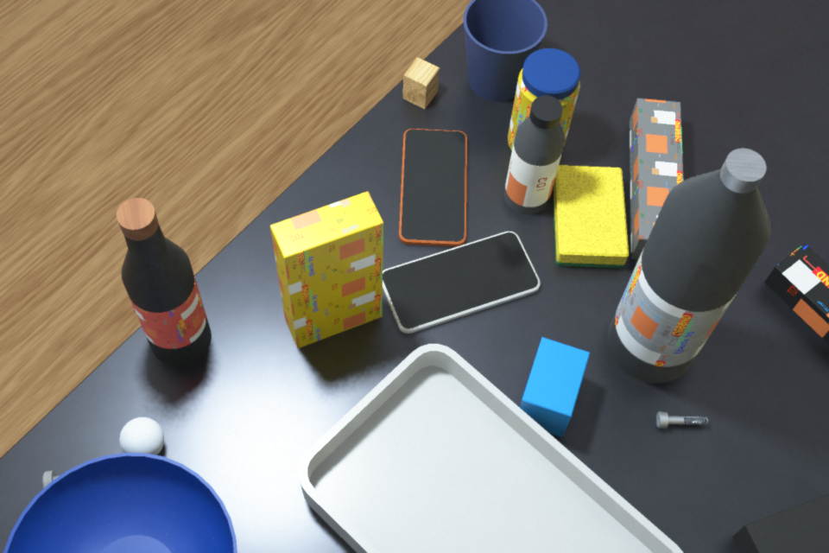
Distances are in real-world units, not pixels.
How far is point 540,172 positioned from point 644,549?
37.3 centimetres

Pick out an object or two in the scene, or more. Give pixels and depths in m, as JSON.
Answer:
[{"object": "ball", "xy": [142, 436], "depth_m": 0.968}, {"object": "phone", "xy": [458, 282], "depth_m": 1.090}]

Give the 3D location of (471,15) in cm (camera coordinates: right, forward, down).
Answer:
(6.2, 116.3, -28.2)

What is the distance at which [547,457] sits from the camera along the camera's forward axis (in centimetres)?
100.4

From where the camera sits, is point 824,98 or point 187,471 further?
point 824,98

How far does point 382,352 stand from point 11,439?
104.4 centimetres

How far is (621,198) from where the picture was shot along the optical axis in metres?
1.124

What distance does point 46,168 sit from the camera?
83.05 inches

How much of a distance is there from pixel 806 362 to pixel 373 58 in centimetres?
140.2

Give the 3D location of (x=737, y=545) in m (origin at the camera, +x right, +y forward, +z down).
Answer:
(0.293, 0.978, 0.244)

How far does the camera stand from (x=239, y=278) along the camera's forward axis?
3.585ft

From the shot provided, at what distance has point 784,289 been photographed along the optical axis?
3.575 feet

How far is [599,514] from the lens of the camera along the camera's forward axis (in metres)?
0.985

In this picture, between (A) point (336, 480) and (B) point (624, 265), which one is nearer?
(A) point (336, 480)

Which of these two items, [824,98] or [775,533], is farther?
[824,98]

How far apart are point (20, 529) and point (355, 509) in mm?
288

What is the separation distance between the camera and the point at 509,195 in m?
1.130

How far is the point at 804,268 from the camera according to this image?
1.081 metres
